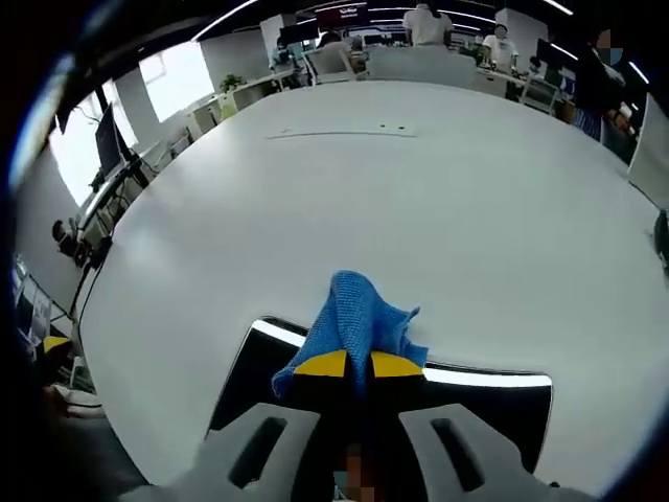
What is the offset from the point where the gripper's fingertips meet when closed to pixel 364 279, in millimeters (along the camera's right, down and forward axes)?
(0, -40, 1)

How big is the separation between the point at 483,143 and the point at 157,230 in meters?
0.575

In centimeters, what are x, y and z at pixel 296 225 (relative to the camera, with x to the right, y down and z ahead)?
(-4.9, -2.9, 21.6)

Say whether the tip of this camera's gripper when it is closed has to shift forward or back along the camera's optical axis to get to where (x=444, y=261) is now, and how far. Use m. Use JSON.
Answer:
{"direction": "forward", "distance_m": 0.039}

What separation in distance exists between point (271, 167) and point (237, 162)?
0.339ft

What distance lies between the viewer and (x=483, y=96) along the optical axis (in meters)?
0.529

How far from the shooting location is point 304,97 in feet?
2.057

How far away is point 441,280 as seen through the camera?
15.7 centimetres

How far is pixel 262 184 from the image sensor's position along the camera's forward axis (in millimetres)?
278

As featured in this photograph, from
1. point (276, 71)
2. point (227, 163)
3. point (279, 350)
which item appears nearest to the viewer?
point (279, 350)

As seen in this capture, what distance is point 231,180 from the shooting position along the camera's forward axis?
0.307 meters

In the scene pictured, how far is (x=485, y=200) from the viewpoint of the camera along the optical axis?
204 mm

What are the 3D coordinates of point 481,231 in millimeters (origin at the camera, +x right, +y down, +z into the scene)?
(128, -21, 179)

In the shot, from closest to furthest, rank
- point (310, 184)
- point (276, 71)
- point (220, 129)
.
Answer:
1. point (310, 184)
2. point (220, 129)
3. point (276, 71)

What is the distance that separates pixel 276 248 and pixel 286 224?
0.102 feet

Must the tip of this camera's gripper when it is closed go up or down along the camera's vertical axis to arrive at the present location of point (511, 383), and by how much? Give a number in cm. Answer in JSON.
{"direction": "down", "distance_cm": 2.9}

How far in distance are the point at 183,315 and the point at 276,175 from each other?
218mm

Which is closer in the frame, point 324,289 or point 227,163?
point 324,289

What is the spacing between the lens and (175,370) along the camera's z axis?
0.133 meters

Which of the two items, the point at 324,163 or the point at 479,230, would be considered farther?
the point at 324,163

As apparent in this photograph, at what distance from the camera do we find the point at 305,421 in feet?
0.176

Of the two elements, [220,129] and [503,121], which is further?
[220,129]

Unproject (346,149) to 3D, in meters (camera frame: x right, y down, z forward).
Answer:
(0.002, -0.159, 0.306)

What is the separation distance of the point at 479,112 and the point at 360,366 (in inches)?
24.39

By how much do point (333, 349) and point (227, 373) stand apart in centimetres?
9.6

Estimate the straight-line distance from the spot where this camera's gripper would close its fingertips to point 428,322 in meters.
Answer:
0.048

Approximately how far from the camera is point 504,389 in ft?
0.306
